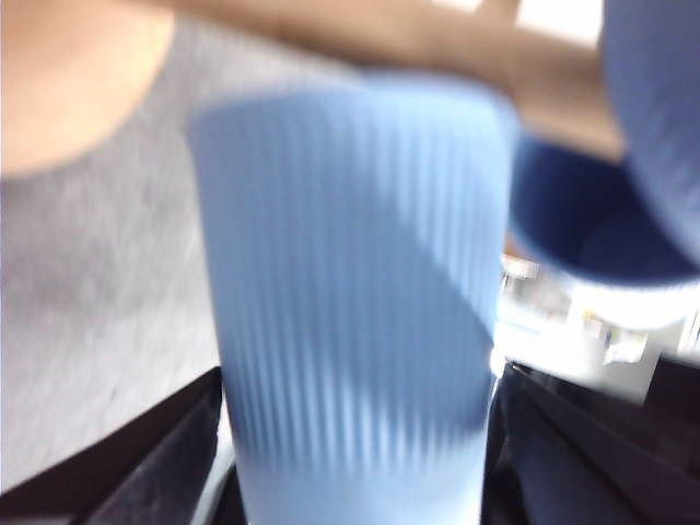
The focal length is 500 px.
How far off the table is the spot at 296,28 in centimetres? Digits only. 9.9
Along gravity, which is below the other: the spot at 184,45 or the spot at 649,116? spot at 184,45
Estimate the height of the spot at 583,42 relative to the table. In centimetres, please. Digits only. 16.4
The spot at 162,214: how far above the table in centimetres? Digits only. 0.0
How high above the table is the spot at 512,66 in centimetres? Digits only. 15.3
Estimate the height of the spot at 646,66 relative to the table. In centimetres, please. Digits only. 17.0
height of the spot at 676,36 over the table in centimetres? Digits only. 17.2
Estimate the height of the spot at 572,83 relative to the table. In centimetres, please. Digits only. 16.5
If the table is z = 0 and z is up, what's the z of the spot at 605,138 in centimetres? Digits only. 17.5
